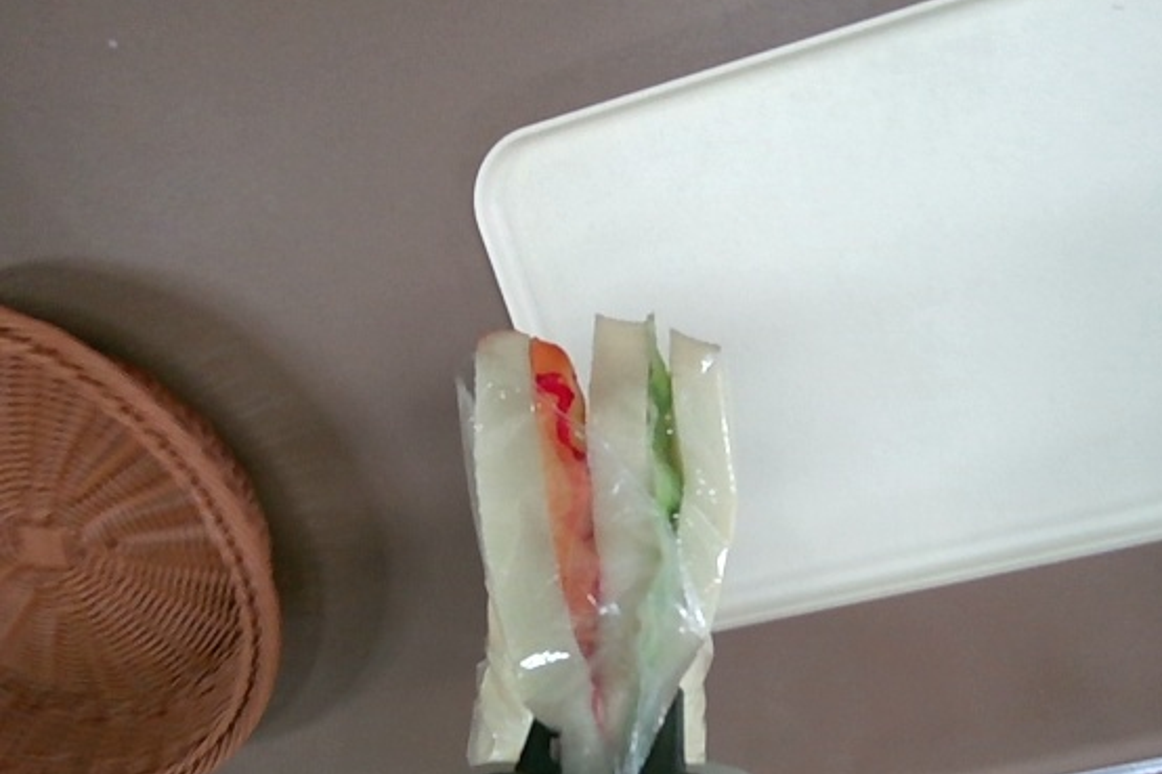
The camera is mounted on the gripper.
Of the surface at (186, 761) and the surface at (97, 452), the surface at (186, 761) is higher.
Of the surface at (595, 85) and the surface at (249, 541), the surface at (249, 541) is higher.
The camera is 38.7 cm above the table.
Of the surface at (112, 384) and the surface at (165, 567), the surface at (112, 384) is higher.
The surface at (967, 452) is 0.0 cm above the table.
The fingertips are 25.6 cm off the table.
